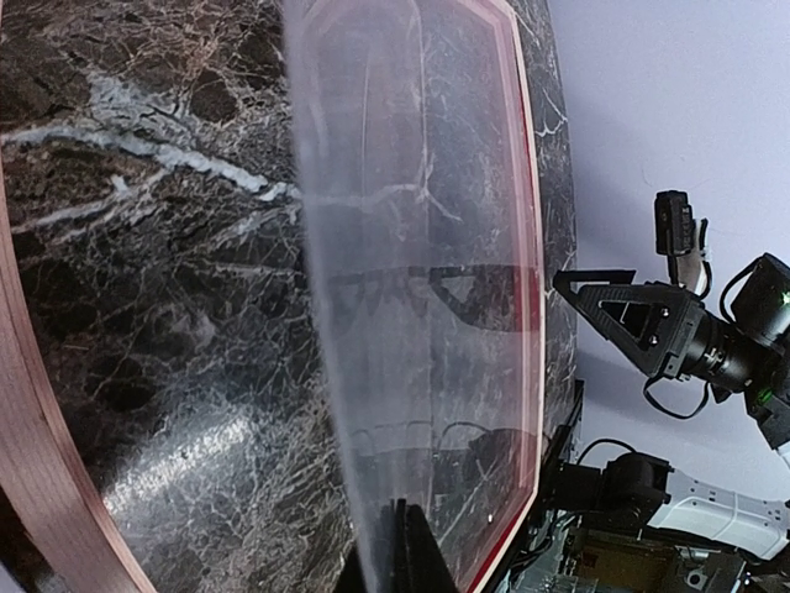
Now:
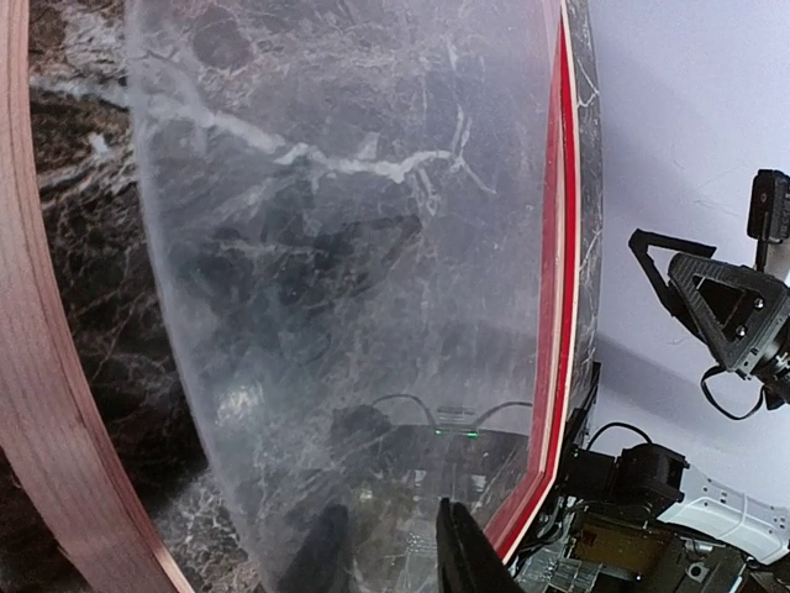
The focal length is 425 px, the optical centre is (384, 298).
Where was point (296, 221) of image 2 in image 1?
[278, 248]
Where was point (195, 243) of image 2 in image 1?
[196, 265]
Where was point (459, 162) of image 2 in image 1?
[424, 193]
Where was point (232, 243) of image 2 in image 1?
[226, 266]
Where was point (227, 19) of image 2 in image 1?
[217, 80]
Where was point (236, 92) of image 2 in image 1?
[226, 141]
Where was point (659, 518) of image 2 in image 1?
[650, 523]
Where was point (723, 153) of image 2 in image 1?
[691, 169]
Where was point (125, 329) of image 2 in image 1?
[140, 334]
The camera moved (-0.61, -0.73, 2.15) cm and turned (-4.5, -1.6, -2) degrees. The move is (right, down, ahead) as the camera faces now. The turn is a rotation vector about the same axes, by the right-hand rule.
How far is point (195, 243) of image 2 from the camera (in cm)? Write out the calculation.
In image 1: (196, 265)
Lens distortion: too large to triangulate
Estimated depth ≈ 9.0 cm
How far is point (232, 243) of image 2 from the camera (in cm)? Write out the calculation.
In image 1: (226, 266)
Lens distortion: too large to triangulate
Estimated depth ≈ 9.8 cm
